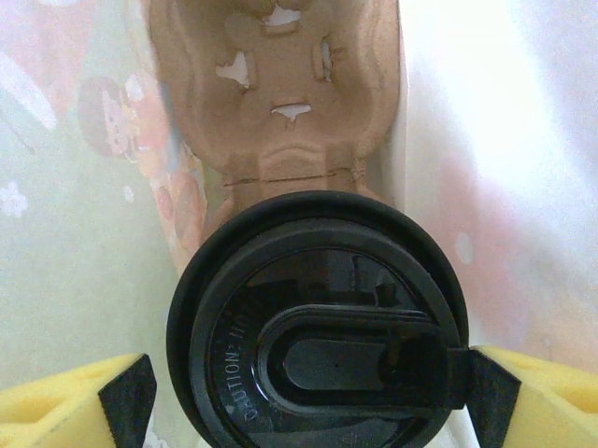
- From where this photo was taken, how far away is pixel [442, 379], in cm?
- 9.4 cm
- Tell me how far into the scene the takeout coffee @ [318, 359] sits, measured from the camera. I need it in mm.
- 94 mm
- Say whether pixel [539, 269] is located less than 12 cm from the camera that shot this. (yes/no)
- no
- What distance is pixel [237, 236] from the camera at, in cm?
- 11.0 cm
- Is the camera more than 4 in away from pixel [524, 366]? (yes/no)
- no
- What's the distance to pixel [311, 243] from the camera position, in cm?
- 9.9 cm
